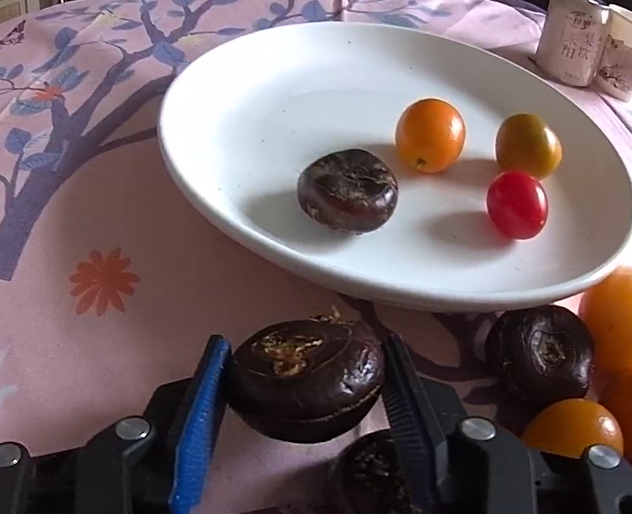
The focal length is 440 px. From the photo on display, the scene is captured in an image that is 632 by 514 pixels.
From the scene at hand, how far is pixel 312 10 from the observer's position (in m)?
0.38

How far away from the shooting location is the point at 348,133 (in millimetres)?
239

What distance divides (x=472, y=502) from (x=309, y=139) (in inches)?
7.90

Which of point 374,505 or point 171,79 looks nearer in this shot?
point 374,505

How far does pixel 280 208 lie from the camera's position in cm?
19.0

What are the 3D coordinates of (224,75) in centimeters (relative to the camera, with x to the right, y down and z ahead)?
(-5.3, -10.6, 23.6)

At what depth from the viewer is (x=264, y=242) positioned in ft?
0.44

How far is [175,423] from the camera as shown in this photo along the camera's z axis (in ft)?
0.27

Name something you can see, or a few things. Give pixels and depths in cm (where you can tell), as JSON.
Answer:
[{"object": "white plate", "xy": [240, 108], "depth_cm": 23.5}, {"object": "dark brown water chestnut", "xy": [307, 376]}, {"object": "red tomato", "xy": [516, 203], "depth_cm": 17.5}]

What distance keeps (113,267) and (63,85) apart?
206 mm

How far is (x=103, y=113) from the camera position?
247 mm

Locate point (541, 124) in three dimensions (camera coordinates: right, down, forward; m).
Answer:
(0.118, -0.068, 0.197)

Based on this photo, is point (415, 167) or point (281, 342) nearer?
point (281, 342)

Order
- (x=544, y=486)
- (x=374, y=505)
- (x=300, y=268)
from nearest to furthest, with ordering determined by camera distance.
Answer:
(x=544, y=486)
(x=374, y=505)
(x=300, y=268)

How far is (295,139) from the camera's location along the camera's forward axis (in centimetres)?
23.0

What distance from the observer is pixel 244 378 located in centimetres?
10.3

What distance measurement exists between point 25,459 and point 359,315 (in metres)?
0.13

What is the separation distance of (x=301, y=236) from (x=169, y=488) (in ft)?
0.40
